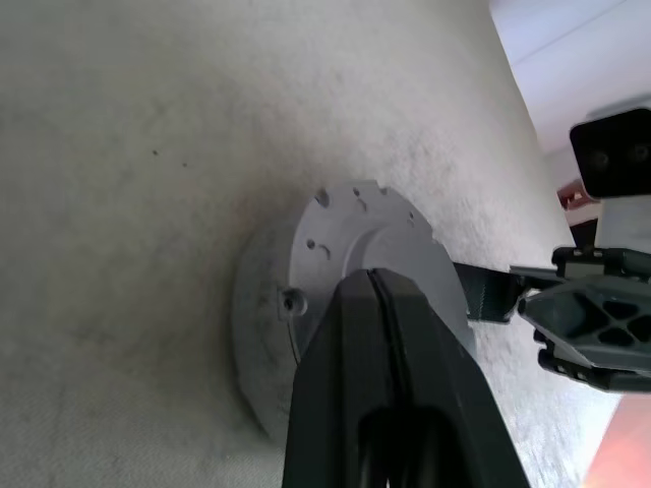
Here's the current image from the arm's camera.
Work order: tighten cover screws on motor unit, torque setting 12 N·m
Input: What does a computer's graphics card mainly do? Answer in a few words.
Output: Renders images for the display
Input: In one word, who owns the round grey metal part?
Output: Unknown
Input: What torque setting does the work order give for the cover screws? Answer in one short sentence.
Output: The torque setting is 12 N·m.
Input: Can you estimate how far pixel (235, 137) is from pixel (636, 239)? Tell me briefly.
Output: Around 178 millimeters, point to point.
Input: is pixel (374, 150) more distant from the lens than the spot at (352, 230)
Reply YES or NO.
Output: YES
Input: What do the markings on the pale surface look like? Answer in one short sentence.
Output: It is mottled with dark smudges and scuffs.
Input: How far does pixel (14, 348) sit from pixel (74, 468)? Tell me briefly.
Output: They're about 29 millimeters apart.
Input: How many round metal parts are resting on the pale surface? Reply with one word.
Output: One
Input: Can you measure the spot at (352, 230) to pixel (426, 356)? Tell me briefly.
Output: It comes to 63 millimeters.
